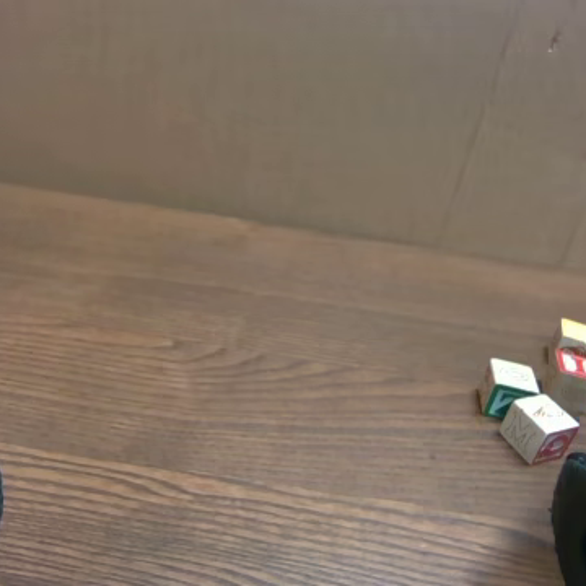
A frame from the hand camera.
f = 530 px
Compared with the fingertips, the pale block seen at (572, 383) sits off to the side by 222 mm right.
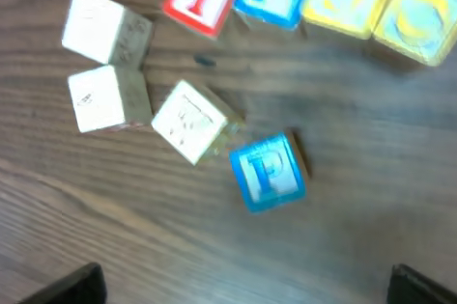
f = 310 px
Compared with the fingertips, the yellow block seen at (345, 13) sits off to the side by 41 mm right.
